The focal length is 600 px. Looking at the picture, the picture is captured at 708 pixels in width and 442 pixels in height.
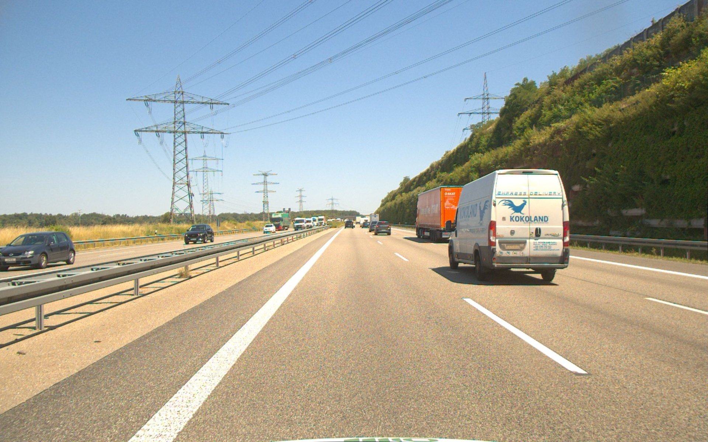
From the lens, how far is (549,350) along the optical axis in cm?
721

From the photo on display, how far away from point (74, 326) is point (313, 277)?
8136 mm

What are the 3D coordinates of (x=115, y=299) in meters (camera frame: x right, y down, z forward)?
(-5.01, 1.61, 12.24)

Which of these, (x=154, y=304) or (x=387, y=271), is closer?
(x=154, y=304)

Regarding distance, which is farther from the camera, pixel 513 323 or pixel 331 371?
pixel 513 323

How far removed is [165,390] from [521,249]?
966 centimetres

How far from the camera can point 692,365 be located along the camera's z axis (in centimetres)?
637

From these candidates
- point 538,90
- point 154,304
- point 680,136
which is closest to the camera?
point 154,304

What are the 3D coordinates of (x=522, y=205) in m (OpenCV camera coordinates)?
(3.64, -0.25, 13.36)

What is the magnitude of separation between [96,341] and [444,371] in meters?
4.55

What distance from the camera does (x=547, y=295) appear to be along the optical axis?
12540 mm

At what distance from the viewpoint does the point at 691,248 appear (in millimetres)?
26485

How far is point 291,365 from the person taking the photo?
20.7ft

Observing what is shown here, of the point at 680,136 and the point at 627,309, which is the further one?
the point at 680,136

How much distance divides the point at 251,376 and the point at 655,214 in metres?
31.5

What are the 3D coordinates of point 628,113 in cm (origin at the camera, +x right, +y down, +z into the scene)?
(1646, -605, 3648)

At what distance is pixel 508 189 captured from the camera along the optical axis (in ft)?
44.0

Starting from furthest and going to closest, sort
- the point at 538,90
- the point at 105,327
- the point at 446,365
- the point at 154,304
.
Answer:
1. the point at 538,90
2. the point at 154,304
3. the point at 105,327
4. the point at 446,365

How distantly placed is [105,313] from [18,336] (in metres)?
2.16

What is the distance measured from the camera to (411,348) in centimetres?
735

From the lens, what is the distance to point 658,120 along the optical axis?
1309 inches

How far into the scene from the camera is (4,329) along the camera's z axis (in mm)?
8884

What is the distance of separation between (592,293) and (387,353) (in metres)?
7.42
